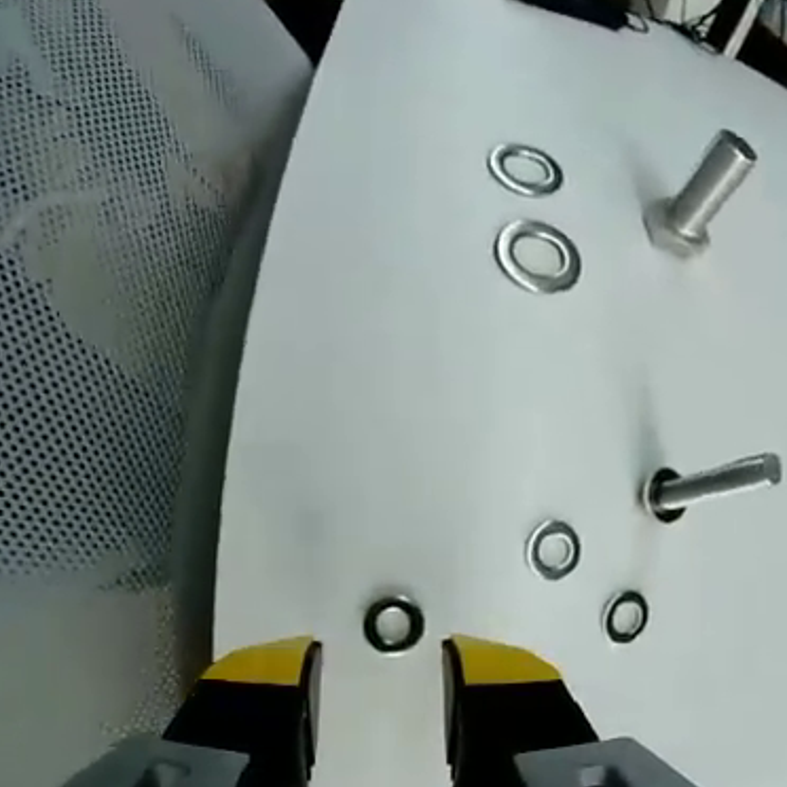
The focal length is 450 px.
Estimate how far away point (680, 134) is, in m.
0.178
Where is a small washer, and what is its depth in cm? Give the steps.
Position in the image: (394, 620)
Opposite edges: (364, 625), (424, 625)
Size in pixels = 424 - 364 = 60 px
Real size ≈ 1.9 cm
Depth = focal length * real size / size in pixels = 450 * 1.9 / 60 = 14.2 cm
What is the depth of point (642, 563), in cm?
13.3
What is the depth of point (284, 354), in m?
0.160
